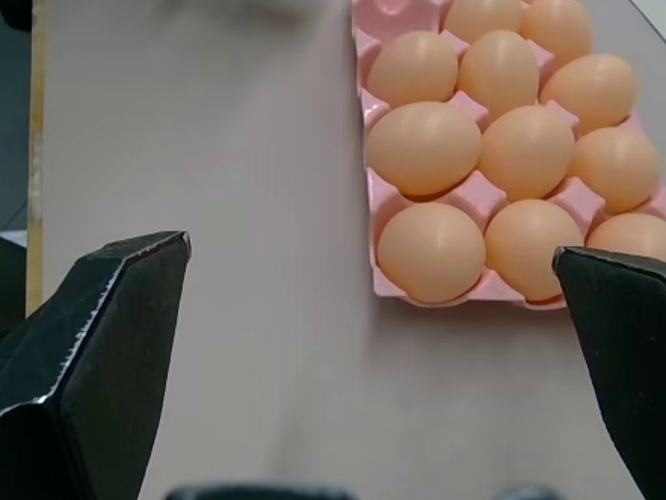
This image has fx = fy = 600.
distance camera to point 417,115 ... 0.25 m.
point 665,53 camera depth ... 0.37 m.
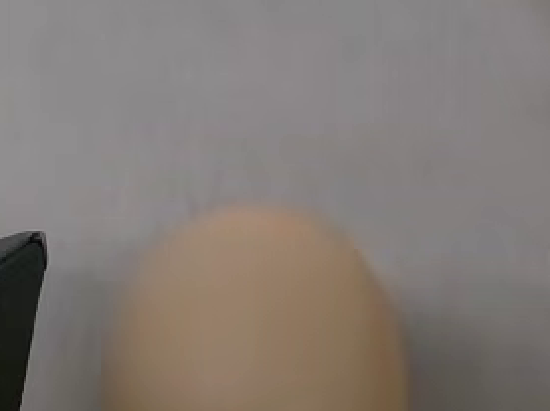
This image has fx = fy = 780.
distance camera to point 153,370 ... 0.09 m.
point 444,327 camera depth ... 0.12 m.
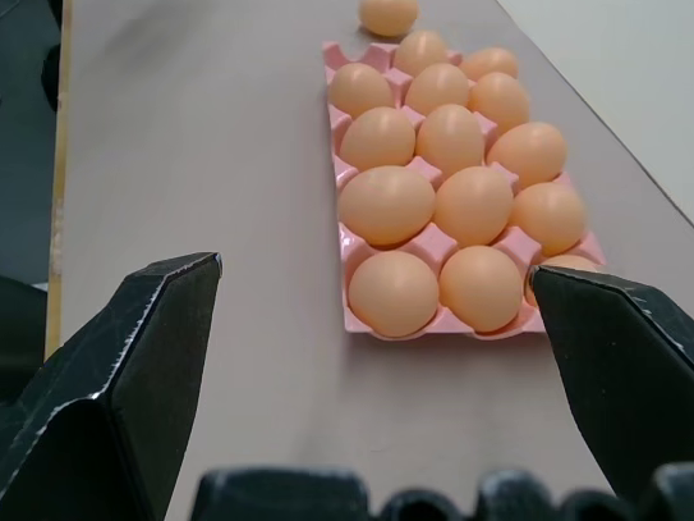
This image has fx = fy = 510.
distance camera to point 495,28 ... 0.45 m.
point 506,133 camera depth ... 0.30 m.
